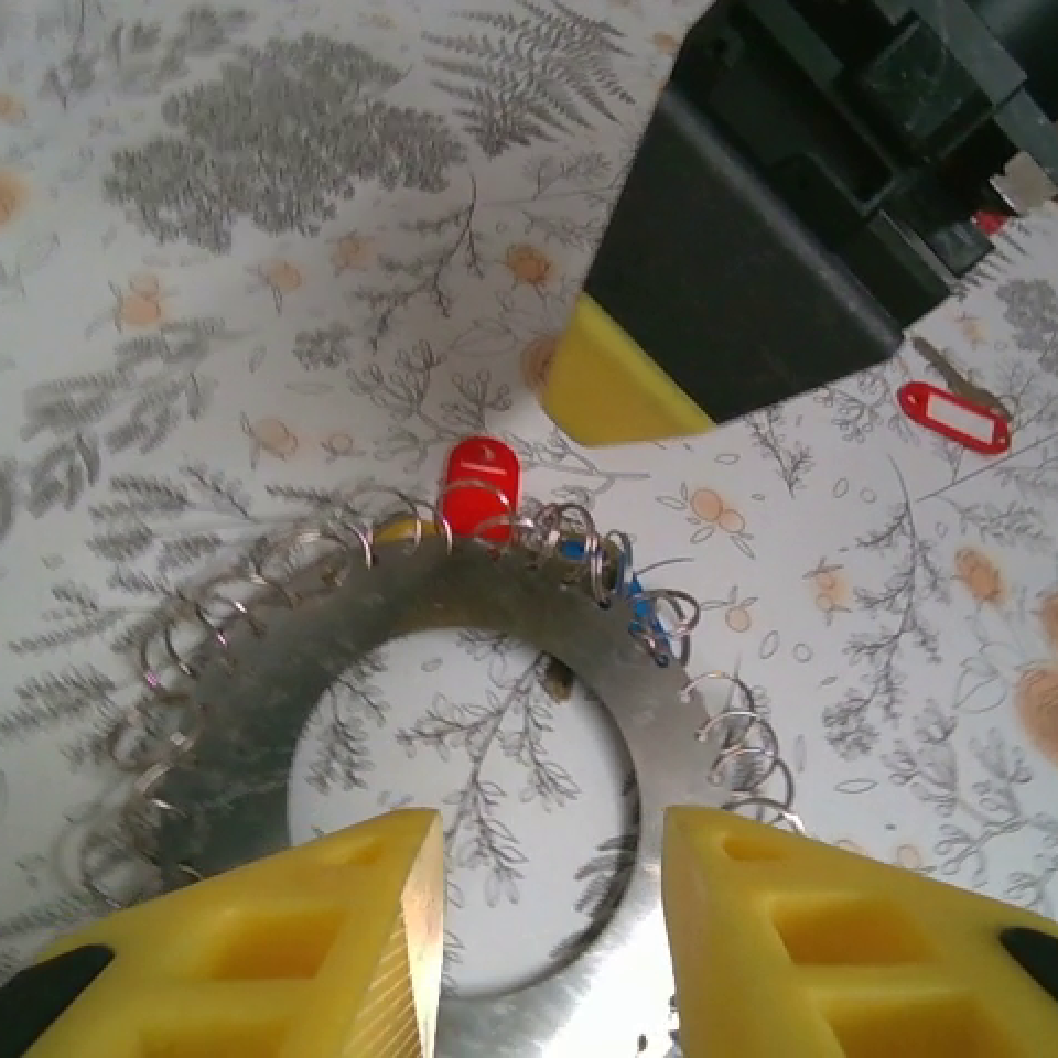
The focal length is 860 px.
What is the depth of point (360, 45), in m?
0.379
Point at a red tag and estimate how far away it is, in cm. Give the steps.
Location: (968, 424)
Edges: (899, 389), (1008, 444)
Span in pixels = sqrt((1008 - 899)^2 + (444 - 389)^2) = 122 px
True span: about 5.0 cm
Depth = focal length * true span / span in pixels = 860 * 5.0 / 122 = 35.2 cm
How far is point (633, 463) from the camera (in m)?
0.289
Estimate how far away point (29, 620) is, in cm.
20.6
